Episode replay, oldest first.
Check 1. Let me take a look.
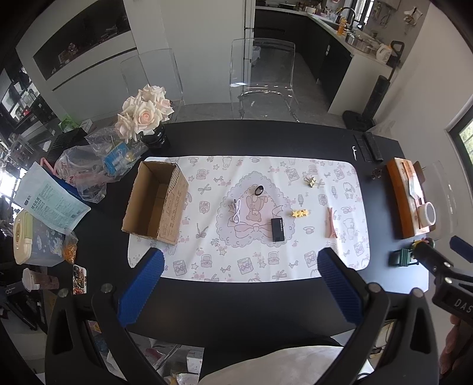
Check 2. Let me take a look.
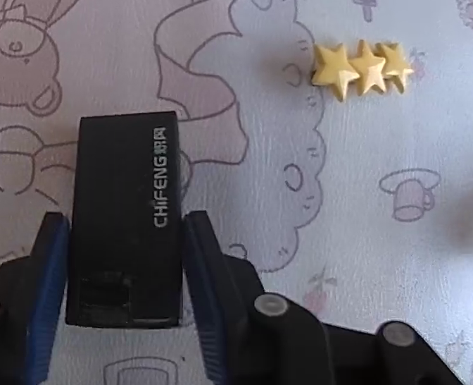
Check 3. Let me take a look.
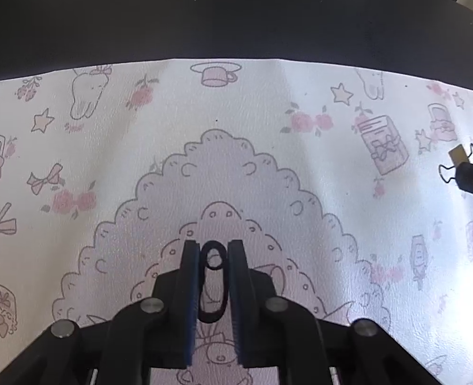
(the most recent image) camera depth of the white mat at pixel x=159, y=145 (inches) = 6.9
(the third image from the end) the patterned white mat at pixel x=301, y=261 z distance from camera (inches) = 18.8
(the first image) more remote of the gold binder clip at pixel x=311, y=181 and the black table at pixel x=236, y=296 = gold binder clip
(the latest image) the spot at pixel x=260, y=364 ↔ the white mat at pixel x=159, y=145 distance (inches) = 5.6
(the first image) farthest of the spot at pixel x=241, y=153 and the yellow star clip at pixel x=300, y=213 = spot at pixel x=241, y=153
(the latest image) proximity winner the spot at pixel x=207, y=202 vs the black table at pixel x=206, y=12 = spot at pixel x=207, y=202
